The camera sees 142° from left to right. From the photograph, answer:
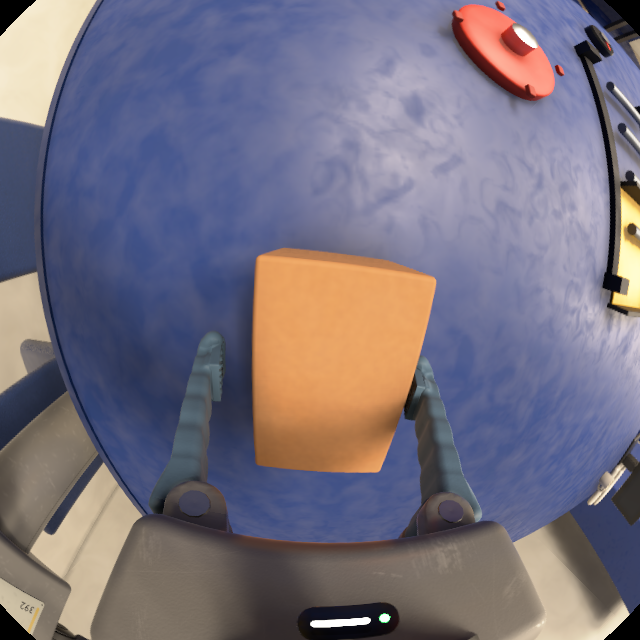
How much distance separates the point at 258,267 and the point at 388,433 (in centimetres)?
12.3

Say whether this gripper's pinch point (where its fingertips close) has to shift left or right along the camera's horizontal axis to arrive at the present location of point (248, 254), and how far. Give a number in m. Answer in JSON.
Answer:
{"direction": "left", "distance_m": 0.056}

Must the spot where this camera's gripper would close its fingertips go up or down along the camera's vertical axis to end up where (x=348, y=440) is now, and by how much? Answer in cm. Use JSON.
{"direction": "down", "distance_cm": 4.4}

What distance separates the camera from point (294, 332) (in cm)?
12.5

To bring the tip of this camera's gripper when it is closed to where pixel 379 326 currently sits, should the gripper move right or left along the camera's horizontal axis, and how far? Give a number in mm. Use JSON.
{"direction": "right", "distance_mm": 31}

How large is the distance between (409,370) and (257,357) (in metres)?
0.081

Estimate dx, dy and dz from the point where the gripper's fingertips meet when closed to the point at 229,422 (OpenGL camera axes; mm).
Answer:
(-96, -81, -79)

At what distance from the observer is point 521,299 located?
0.701 feet

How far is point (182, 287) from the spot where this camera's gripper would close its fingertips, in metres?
0.139

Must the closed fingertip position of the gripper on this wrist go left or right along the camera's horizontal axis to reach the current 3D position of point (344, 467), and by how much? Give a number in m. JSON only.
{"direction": "right", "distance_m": 0.019}

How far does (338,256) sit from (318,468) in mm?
143

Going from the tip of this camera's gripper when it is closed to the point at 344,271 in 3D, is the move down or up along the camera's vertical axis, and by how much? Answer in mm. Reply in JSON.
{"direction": "up", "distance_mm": 53}

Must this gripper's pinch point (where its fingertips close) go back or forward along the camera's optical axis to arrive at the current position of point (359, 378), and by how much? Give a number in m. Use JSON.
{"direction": "back", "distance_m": 0.040}

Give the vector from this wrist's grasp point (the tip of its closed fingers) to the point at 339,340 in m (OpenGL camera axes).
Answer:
(0.012, 0.021, 0.047)

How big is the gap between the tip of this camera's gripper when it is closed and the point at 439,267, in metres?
0.134

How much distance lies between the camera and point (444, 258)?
0.663 feet

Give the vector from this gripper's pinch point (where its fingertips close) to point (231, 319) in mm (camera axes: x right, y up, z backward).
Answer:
(-75, 31, -43)

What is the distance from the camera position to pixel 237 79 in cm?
14.8

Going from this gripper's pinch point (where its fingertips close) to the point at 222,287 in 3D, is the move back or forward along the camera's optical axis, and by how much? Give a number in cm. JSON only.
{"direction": "forward", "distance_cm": 3.4}

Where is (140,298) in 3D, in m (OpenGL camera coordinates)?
(-0.175, 0.021, -0.209)
